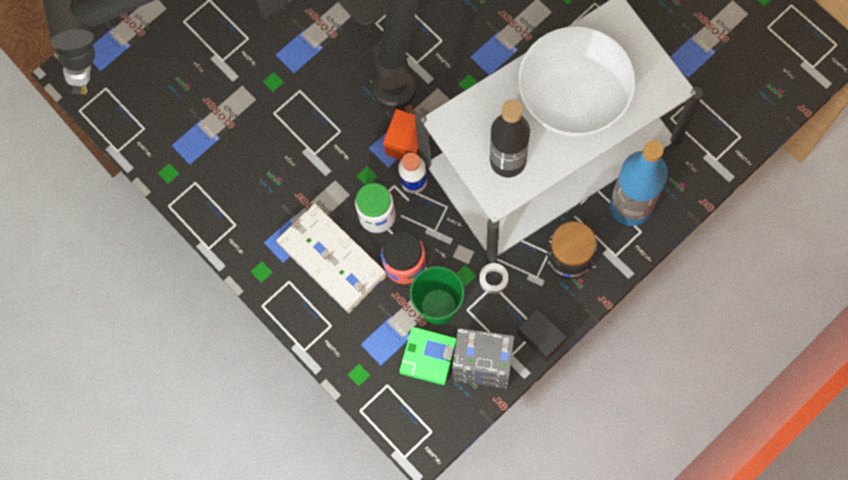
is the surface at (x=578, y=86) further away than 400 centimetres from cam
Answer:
no
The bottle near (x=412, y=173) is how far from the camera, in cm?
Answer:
227
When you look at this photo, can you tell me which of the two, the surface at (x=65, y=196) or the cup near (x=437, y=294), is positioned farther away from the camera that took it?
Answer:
surface at (x=65, y=196)
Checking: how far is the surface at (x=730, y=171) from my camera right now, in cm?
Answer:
234
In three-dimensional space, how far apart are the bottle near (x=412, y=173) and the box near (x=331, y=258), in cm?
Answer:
21
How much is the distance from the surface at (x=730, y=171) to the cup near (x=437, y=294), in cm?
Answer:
57
